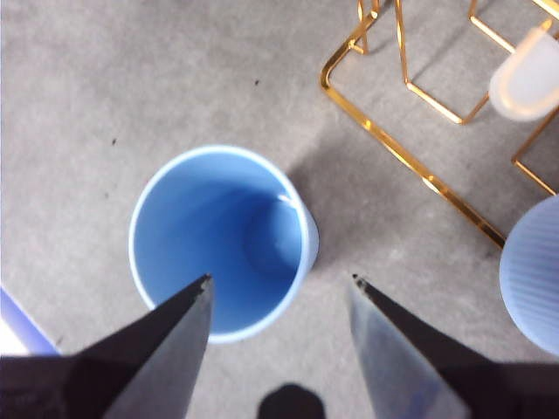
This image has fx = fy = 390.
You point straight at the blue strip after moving 0.22 metres left and 0.13 metres down.
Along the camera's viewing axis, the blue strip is 0.32 metres out.
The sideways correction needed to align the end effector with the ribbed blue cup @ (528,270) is 0.11 metres right.
